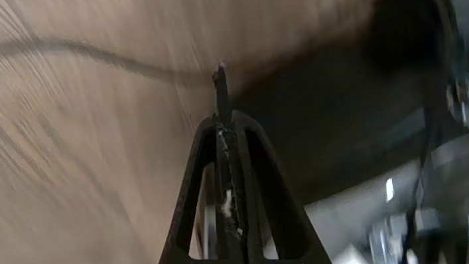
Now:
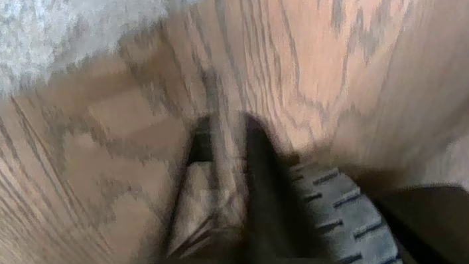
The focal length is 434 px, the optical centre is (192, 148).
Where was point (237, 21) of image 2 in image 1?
out of view
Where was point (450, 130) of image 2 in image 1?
out of view
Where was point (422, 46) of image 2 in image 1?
out of view
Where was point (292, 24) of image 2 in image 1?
out of view
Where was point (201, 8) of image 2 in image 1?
out of view
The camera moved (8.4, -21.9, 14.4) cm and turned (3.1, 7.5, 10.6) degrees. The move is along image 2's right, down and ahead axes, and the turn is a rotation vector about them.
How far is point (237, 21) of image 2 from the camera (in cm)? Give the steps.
In image 1: out of view, so can't triangulate
Depth by eye ≈ 25.2 cm
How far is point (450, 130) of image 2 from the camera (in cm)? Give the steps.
In image 1: out of view, so can't triangulate
Depth by eye ≈ 52.1 cm
